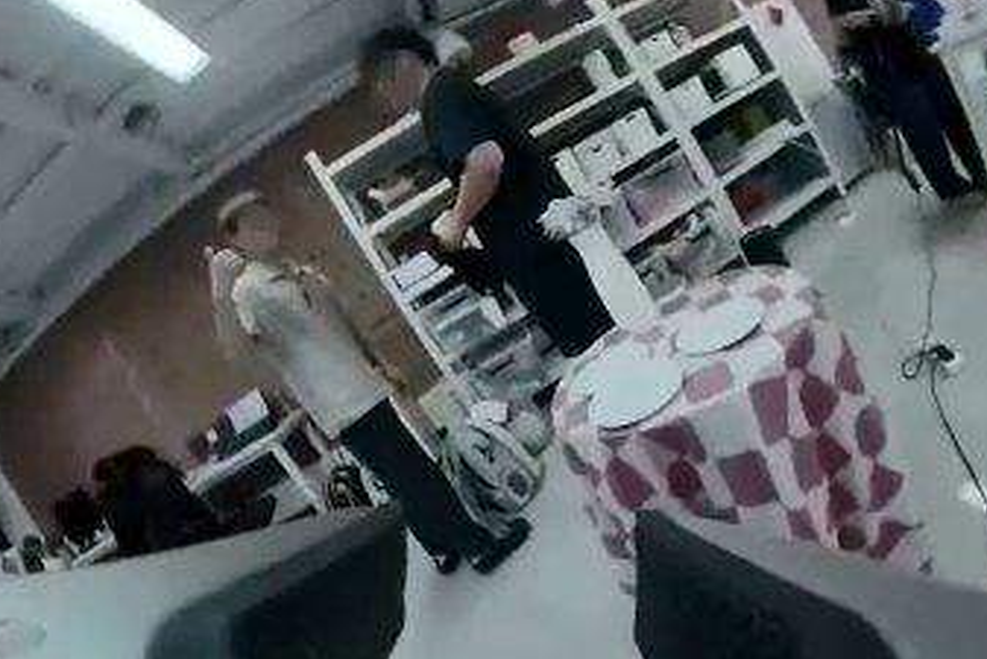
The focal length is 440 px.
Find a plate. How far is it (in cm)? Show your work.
Pixel: (707, 332)
Endpoints: (673, 343), (765, 312)
Apparent size = sqrt((765 - 673)^2 + (343 - 312)^2) = 97 px
Real size: about 15.4 cm
Depth = focal length * real size / apparent size = 440 * 15.4 / 97 = 69.9 cm
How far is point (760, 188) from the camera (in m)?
3.042
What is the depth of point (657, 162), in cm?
251.9
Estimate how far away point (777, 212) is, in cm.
275.4
